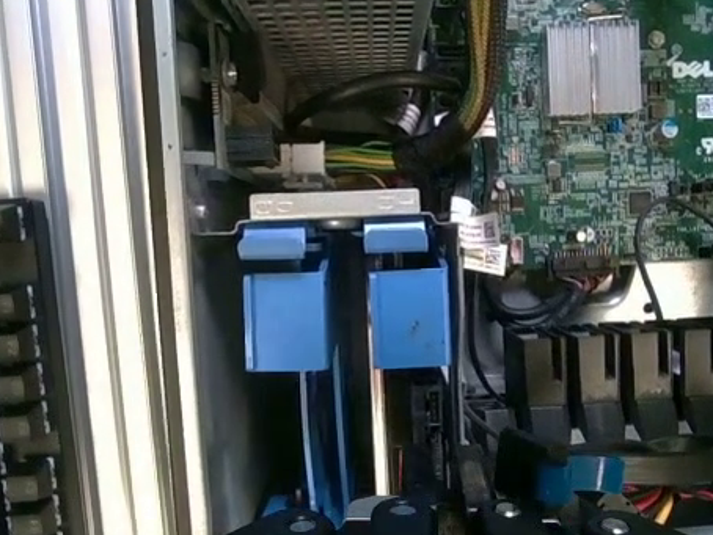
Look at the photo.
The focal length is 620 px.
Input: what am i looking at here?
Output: it's a view down into an opened dell computer or server, with two blue plastic pieces under a metal bracket, bundles of cables, and a green circuit board with a silver heatsink.
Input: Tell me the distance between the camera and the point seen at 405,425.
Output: 17.5cm
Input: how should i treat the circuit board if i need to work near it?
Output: power everything off, ground yourself against static, and avoid pressing on or scraping its components.
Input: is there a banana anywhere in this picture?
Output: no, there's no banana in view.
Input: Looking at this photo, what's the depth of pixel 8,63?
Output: 32.4cm
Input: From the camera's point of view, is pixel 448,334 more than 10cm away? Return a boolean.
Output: True
